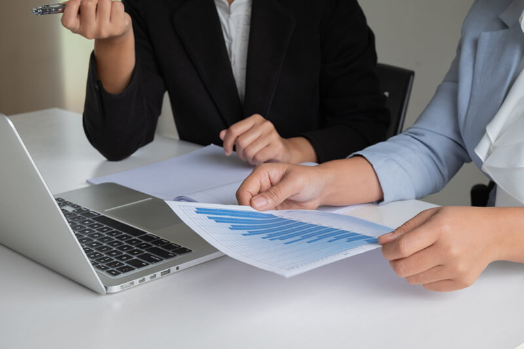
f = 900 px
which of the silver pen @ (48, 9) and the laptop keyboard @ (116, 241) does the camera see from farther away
silver pen
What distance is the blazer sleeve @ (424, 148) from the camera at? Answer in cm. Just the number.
153
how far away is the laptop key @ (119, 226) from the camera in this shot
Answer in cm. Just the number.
132
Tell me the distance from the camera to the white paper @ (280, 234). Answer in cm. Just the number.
119
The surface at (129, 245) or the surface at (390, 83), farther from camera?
surface at (390, 83)
